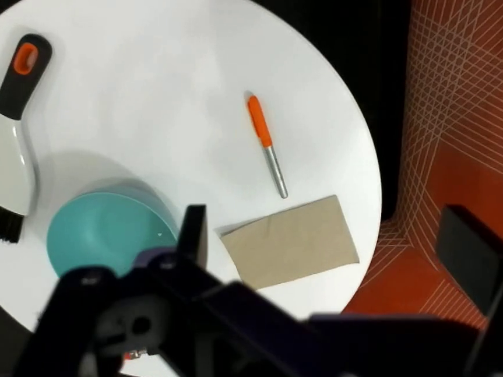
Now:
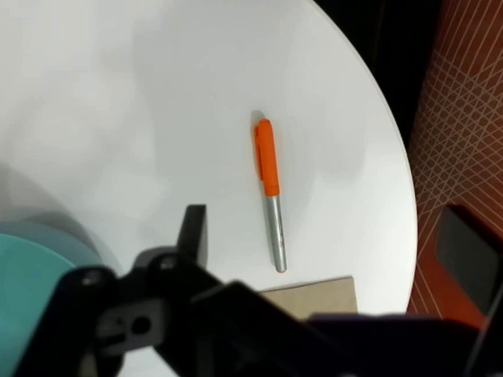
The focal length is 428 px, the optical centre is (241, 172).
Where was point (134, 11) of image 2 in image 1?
[156, 41]
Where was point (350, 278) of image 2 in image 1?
[335, 196]
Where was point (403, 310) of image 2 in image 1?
[380, 215]
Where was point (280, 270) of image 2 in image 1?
[284, 196]
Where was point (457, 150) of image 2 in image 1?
[441, 88]
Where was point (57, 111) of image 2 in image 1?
[121, 113]
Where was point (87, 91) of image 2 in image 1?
[136, 97]
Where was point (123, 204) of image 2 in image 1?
[171, 167]
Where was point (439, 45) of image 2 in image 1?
[414, 2]
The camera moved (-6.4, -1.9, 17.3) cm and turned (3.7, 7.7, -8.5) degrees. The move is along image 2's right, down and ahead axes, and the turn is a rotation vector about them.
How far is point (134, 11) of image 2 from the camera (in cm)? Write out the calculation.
In image 1: (156, 41)
Lens distortion: small
Without the rotation = (156, 41) rotated by (-3.7, -7.7, 8.5) degrees = (116, 51)
Disparity in y = 51 - 11 = 40 px
Pixels from centre = 51 - 172 = -121 px
Depth = (focal length × move down - pixels from centre × move ahead) / disparity = (428 × (-1.9) - (-121) × 17.3) / 40 = (-813.2 - (-2093.3)) / 40 = 1280.1 / 40 = 32.0 cm
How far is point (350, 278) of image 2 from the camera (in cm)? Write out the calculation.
In image 1: (335, 196)
Lens distortion: small
Without the rotation = (335, 196) rotated by (-3.7, -7.7, 8.5) degrees = (270, 232)
Disparity in x = 270 - 350 = -80 px
Pixels from centre = 270 - 241 = 29 px
Depth = (focal length × move right - pixels from centre × move ahead) / disparity = (428 × (-6.4) - 29 × 17.3) / (-80) = (-2739.2 - 501.7) / (-80) = -3240.9 / (-80) = 40.5 cm
